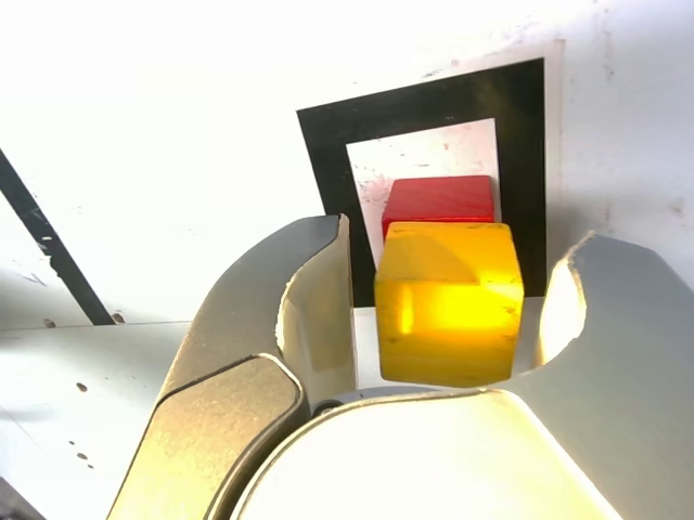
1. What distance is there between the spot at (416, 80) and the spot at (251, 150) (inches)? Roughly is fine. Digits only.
3
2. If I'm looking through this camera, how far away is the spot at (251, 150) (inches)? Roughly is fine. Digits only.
8
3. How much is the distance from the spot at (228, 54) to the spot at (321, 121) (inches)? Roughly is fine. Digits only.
2
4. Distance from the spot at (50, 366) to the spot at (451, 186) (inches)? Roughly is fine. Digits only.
13
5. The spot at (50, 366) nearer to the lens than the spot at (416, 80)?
No
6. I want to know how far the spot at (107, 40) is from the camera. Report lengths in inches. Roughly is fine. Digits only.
7
